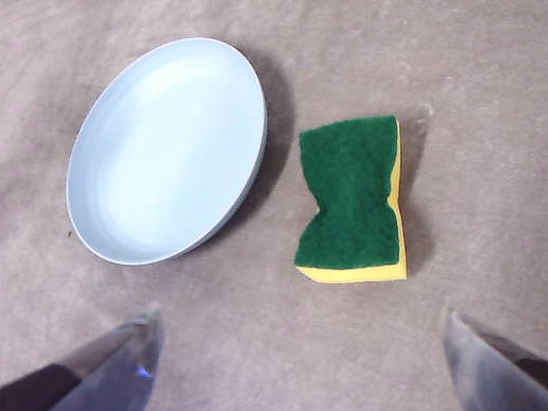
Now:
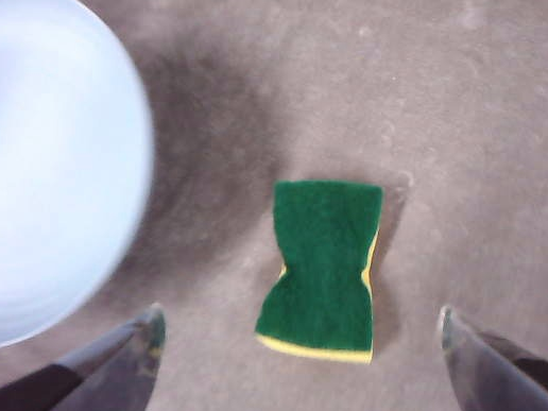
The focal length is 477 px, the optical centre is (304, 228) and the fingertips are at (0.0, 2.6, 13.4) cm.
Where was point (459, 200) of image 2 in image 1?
[480, 118]
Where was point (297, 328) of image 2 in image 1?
[330, 254]
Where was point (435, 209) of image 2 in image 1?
[457, 132]
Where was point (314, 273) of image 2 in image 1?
[341, 203]
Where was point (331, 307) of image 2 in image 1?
[358, 228]
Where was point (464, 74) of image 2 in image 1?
[472, 2]
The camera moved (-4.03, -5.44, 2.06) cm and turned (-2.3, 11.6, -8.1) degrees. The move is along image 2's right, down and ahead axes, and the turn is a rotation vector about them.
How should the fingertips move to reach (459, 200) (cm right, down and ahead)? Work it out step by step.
In image 1: (480, 118)
Lens distortion: small
Without the rotation = (480, 118) rotated by (2.3, -11.6, 8.1) degrees = (392, 122)
Parallax in y = 122 - 200 = -78 px
Pixels from centre = 122 - 228 = -106 px
Depth = (focal length × move down - pixels from centre × move ahead) / parallax = (477 × (-5.44) - (-106) × 2.06) / (-78) = (-2594.88 - (-218.36)) / (-78) = -2376.52 / (-78) = 30.5 cm
Right of the camera = (x - centre x) × depth / focal length = (459 - 304) × 30.5 / 477 = 9.9 cm
Down from the camera = (y - centre y) × depth / focal length = (200 - 228) × 30.5 / 477 = -1.8 cm
Offset = (right, down, depth) - fingertips = (9.9, -1.8, 30.5) - (0.0, 2.6, 13.4) = (9.9, -4.4, 17.1) cm
Would closing now pinch that exact spot? no
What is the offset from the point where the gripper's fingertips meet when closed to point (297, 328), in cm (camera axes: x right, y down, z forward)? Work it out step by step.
In image 1: (330, 254)
Lens distortion: small
Without the rotation = (330, 254) rotated by (2.3, -11.6, 8.1) degrees = (231, 232)
Parallax in y = 232 - 328 = -96 px
Pixels from centre = 232 - 228 = 4 px
Depth = (focal length × move down - pixels from centre × move ahead) / parallax = (477 × (-5.44) - 4 × 2.06) / (-96) = (-2594.88 - 8.24) / (-96) = -2603.12 / (-96) = 27.1 cm
Right of the camera = (x - centre x) × depth / focal length = (297 - 304) × 27.1 / 477 = -0.4 cm
Down from the camera = (y - centre y) × depth / focal length = (328 - 228) × 27.1 / 477 = 5.7 cm
Offset = (right, down, depth) - fingertips = (-0.4, 5.7, 27.1) - (0.0, 2.6, 13.4) = (-0.4, 3.1, 13.7) cm
Would closing now pinch that exact spot? no
